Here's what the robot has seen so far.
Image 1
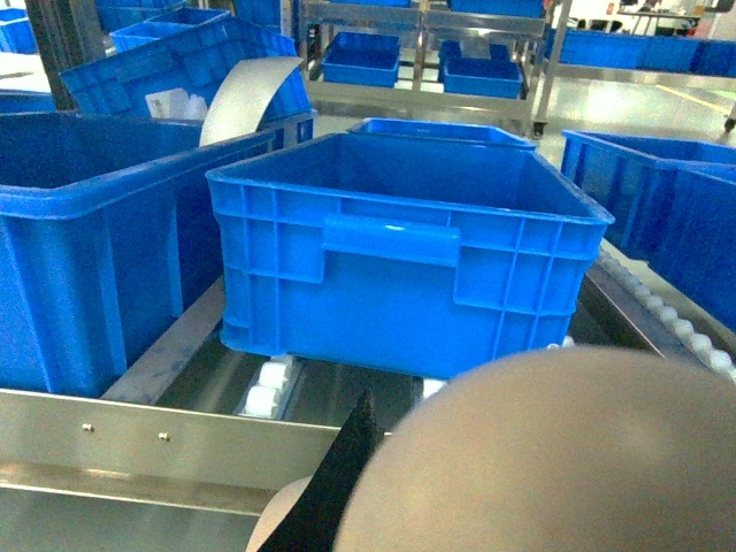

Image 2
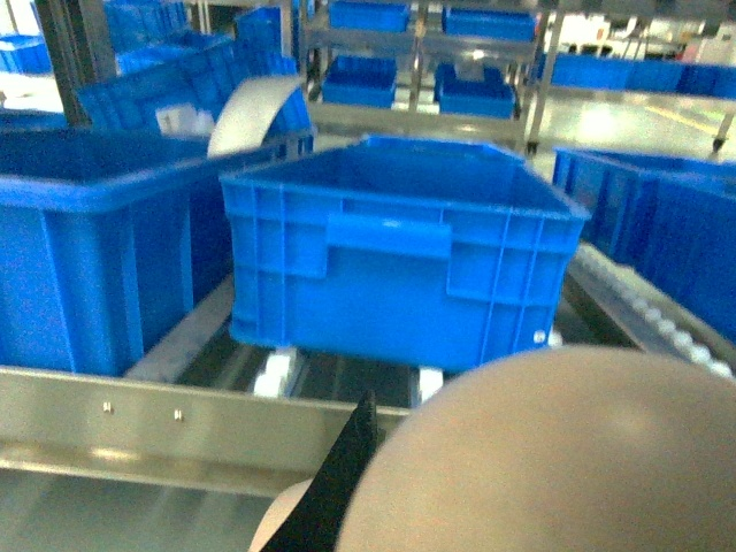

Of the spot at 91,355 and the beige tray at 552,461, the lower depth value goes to the beige tray at 552,461.
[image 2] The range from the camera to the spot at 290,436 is 365 mm.
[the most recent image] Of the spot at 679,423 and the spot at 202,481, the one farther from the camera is the spot at 202,481.
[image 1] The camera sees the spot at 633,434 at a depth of 66 mm.
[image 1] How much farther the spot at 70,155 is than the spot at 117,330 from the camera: 372 mm.
